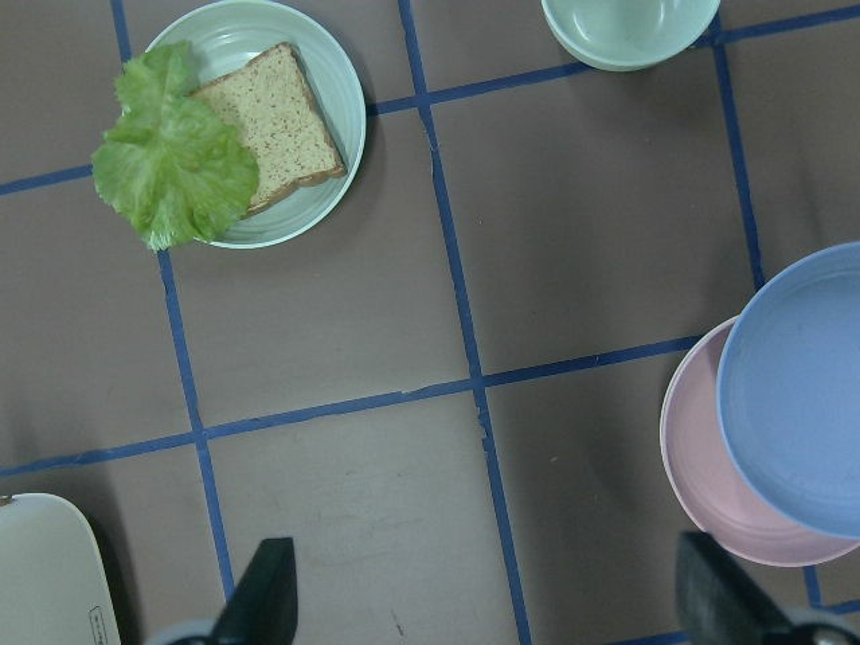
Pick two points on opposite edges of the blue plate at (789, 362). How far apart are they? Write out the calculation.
Real size ≈ 19.0 cm
Opposite edges: (788, 268), (788, 516)
Size in pixels = 516 − 268 = 248 px
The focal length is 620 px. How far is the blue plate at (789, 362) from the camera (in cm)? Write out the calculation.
Depth = focal length × real size / size in pixels = 620 × 19.0 / 248 = 47.5 cm
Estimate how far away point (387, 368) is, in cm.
52.9
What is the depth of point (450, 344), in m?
0.526
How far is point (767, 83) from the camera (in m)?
0.507
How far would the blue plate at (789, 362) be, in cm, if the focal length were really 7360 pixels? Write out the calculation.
Depth = focal length × real size / size in pixels = 7360 × 19.0 / 248 = 563.9 cm
